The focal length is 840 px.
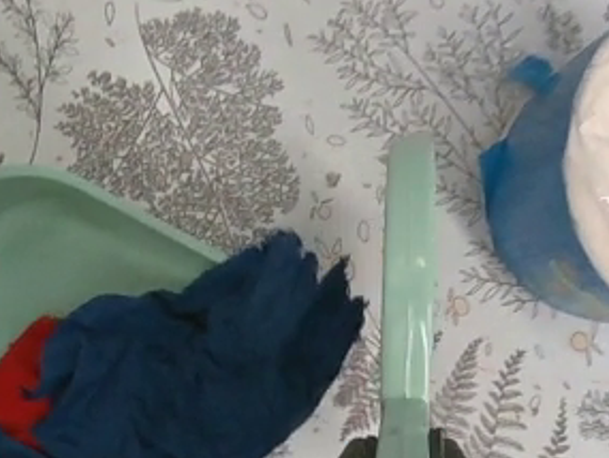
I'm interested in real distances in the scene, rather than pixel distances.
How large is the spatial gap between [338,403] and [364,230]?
0.073 m

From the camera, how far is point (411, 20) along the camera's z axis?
1.182 ft

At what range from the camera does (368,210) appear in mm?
353

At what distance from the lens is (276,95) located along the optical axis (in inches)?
13.97

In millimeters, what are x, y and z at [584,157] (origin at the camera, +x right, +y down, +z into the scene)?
(85, -22, 253)

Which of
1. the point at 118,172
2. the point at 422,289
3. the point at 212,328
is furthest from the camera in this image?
the point at 118,172

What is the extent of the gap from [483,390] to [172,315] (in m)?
0.140

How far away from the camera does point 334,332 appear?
0.975 ft

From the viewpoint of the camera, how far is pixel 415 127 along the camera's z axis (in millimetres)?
357

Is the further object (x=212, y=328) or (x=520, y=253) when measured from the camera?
(x=520, y=253)

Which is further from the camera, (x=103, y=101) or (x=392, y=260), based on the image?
(x=103, y=101)

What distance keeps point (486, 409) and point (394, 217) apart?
0.706 ft

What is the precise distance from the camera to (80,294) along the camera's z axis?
0.326 m

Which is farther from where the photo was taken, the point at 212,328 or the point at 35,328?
the point at 35,328

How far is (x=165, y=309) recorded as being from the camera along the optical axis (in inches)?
11.52

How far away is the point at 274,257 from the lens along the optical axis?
28.8cm

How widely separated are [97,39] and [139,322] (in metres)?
0.123

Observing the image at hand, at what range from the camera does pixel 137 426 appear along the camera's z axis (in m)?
0.282

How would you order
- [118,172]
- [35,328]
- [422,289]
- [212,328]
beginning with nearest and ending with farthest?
1. [422,289]
2. [212,328]
3. [35,328]
4. [118,172]

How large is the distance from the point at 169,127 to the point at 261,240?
57 millimetres

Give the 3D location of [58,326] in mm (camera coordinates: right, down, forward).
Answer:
(-85, 35, 302)

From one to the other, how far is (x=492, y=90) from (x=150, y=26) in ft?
0.462

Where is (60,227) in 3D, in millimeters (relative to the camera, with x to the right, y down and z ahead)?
(-89, 1, 328)
